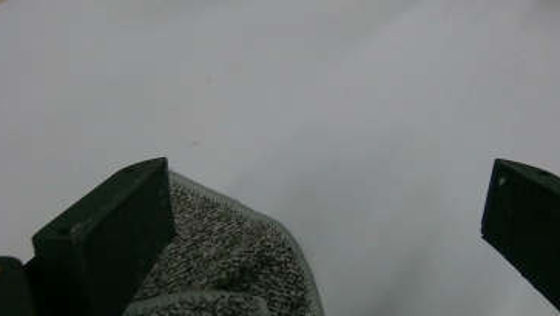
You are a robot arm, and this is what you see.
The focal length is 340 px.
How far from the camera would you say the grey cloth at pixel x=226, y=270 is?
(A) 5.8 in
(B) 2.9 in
(A)
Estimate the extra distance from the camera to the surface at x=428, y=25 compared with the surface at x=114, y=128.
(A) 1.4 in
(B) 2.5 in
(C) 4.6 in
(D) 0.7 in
(A)
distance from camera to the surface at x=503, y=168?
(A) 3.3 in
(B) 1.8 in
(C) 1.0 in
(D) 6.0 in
(A)
